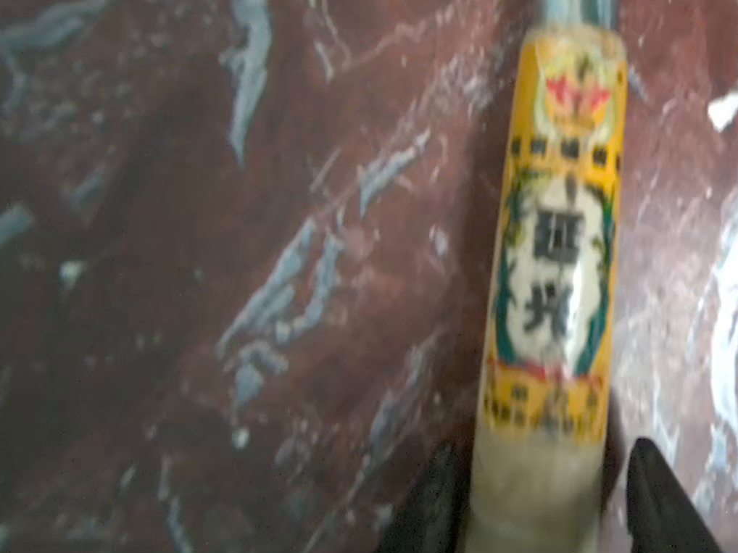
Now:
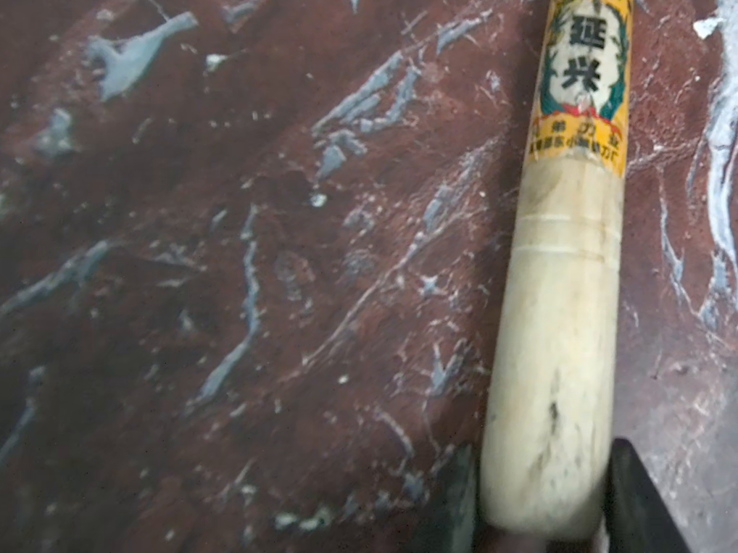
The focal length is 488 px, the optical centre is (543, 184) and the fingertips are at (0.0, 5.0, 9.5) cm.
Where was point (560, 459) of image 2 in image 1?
out of view
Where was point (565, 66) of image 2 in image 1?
[528, 294]
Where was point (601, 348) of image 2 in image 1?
out of view
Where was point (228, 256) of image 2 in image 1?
[150, 521]
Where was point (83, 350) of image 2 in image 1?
out of view
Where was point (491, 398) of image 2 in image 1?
out of view
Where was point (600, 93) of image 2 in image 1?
[574, 338]
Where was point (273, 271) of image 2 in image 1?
[204, 529]
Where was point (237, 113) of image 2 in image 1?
[117, 341]
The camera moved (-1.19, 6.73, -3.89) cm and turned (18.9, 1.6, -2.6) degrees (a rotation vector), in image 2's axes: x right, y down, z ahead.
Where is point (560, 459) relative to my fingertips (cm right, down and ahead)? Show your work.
In image 1: out of view, so can't triangulate
Depth ~ 8.3 cm
Right of the camera ~ 0.3 cm
Down from the camera ~ 4.4 cm
From the fingertips = (right, down, depth) - fingertips = (0.3, 4.4, 8.3) - (0.0, 5.0, 9.5) = (0.3, -0.6, -1.2) cm
Is that point where the fingertips would close? maybe
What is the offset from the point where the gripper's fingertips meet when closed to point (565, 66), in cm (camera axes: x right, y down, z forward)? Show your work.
In image 1: (528, 294)
Lens distortion: small
With the camera's turn undone = (528, 294) rotated by (-18.9, -1.6, 2.6) degrees = (501, 483)
Disparity in y = 483 - 66 = 417 px
Pixels from centre = 483 - 184 = 299 px
Depth = (focal length * move down - pixels from centre * move ahead) / disparity = (488 * 6.73 - 299 * (-3.89)) / 417 = (3284.24 - (-1163.11)) / 417 = 4447.35 / 417 = 10.7 cm
Right of the camera ~ 0.5 cm
Down from the camera ~ -2.4 cm
From the fingertips = (right, down, depth) - fingertips = (0.5, -2.4, 10.7) - (0.0, 5.0, 9.5) = (0.5, -7.4, 1.2) cm
Is that point where the fingertips would close? no
